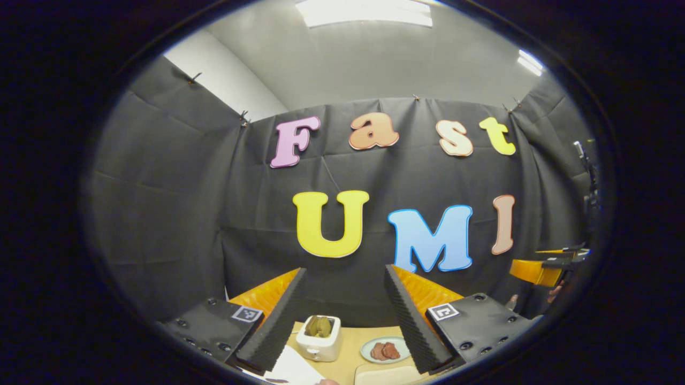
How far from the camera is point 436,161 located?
0.662 metres

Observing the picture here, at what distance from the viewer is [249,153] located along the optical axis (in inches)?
36.72

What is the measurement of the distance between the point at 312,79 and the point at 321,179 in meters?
1.849

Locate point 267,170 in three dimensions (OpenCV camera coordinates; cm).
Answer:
(-42.7, -16.2, 87.7)

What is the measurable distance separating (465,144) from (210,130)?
1403 mm

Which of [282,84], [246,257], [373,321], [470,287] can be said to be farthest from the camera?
[282,84]

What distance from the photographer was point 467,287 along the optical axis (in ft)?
1.587

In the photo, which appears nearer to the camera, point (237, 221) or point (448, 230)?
point (448, 230)

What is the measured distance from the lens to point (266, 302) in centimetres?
8.4

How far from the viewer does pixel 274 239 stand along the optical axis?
754mm

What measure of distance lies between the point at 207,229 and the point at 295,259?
547mm

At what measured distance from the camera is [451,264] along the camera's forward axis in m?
0.545

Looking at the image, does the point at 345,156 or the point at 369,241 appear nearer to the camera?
the point at 369,241

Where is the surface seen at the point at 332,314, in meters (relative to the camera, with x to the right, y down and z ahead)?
(-0.053, 0.635, 0.624)

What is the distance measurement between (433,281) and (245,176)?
1145 mm

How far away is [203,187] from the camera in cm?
71.4

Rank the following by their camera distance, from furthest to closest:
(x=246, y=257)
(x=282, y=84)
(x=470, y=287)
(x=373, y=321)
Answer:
(x=282, y=84)
(x=246, y=257)
(x=373, y=321)
(x=470, y=287)

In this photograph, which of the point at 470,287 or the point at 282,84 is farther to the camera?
the point at 282,84

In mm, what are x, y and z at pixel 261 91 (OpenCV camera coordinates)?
(-1057, -1526, 1612)

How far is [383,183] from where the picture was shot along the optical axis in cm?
72.8

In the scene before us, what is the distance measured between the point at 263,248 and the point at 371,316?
645mm

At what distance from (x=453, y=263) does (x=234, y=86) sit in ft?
7.814

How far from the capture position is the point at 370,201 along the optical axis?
727mm
